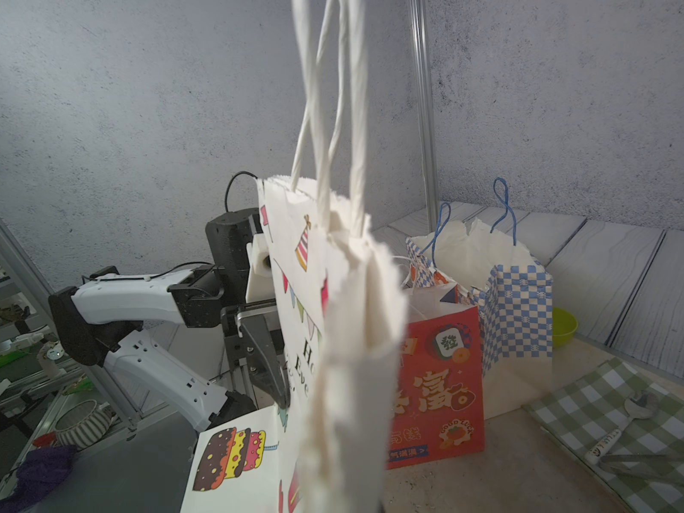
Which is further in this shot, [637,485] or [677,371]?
[677,371]

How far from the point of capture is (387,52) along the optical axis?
0.76 m

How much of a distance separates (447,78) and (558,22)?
0.856 feet

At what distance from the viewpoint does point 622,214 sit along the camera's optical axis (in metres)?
0.54

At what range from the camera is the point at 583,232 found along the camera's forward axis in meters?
0.59

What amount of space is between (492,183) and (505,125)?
0.434ft

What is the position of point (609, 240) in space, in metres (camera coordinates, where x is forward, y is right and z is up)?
(0.550, 0.518, 0.027)

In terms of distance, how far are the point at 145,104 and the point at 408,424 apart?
720 mm

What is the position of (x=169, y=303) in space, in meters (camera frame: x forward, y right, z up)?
(0.380, -0.229, -0.060)

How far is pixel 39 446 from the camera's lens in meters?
0.67

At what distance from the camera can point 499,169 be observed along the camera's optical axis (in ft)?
2.36

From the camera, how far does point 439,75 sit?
0.77m

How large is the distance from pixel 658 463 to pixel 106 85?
1.04 metres

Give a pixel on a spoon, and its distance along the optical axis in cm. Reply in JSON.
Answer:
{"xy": [611, 443], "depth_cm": 41.0}

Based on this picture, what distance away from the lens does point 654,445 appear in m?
0.40

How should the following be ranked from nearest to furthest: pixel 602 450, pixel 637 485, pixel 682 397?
pixel 637 485, pixel 602 450, pixel 682 397

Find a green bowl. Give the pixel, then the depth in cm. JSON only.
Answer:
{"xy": [563, 326], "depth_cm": 60.4}

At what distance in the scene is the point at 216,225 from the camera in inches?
12.48

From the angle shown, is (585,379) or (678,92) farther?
(585,379)
